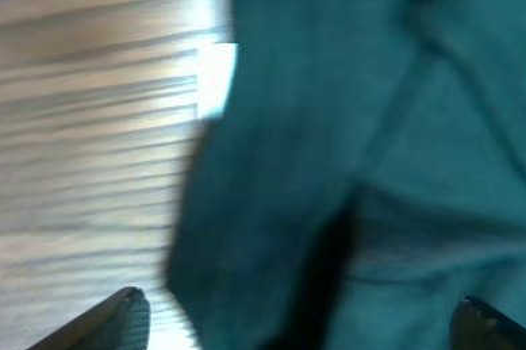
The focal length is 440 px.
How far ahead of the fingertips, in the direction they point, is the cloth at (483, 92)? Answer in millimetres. It's 98 mm.
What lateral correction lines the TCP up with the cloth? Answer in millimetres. Best guess: 72 mm right.
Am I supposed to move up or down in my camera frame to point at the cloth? It's up.
